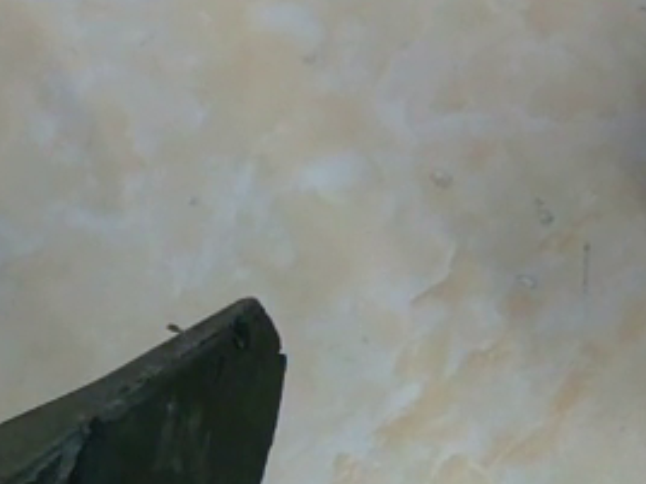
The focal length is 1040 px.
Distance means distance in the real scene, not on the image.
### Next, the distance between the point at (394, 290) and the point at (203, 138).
Roughly 8.2 cm.

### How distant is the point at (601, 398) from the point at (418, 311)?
Roughly 7.1 cm.

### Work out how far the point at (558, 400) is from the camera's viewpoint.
Roughly 35.6 cm.

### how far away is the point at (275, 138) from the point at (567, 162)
Roughly 10.3 cm.

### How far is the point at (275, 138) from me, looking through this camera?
Roughly 37.1 cm.

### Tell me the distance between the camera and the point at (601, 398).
Roughly 35.6 cm.

